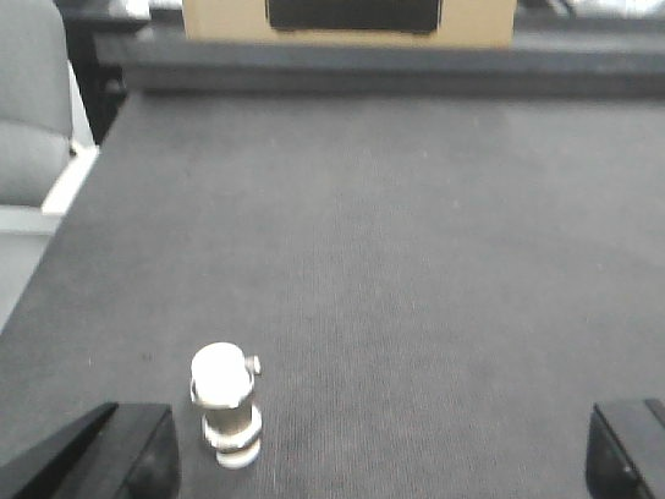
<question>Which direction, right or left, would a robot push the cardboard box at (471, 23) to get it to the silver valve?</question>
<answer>left</answer>
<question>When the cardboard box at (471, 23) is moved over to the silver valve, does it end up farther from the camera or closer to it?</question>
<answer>closer</answer>
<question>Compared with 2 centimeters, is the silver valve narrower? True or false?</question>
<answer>False</answer>
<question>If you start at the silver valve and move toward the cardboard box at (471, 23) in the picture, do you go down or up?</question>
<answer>up</answer>
